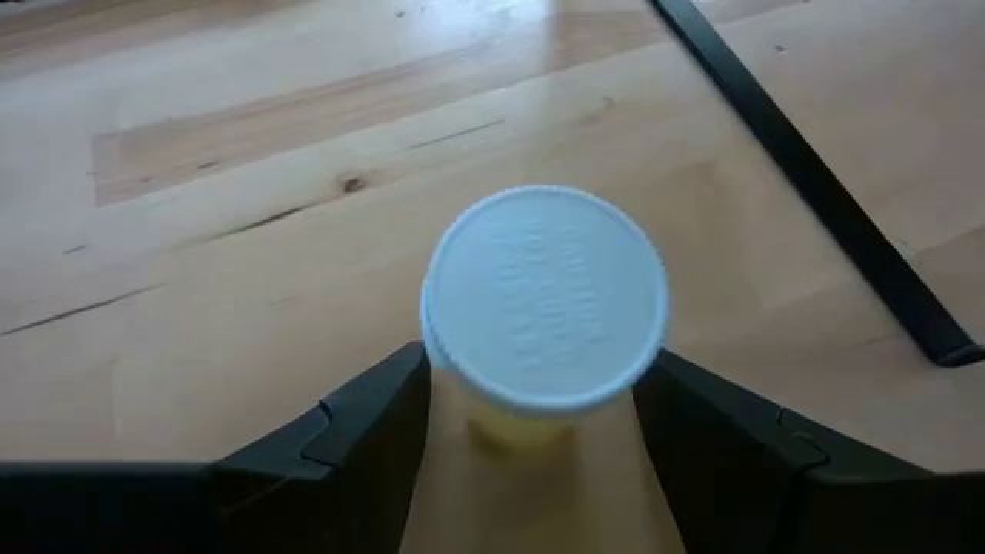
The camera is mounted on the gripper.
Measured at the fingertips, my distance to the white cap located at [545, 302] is 37 millimeters.
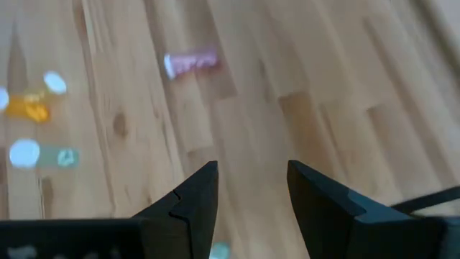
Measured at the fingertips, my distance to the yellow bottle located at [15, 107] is 306 millimeters.
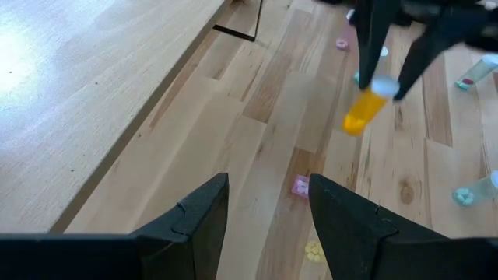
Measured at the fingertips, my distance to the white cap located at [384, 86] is 176 millimeters.
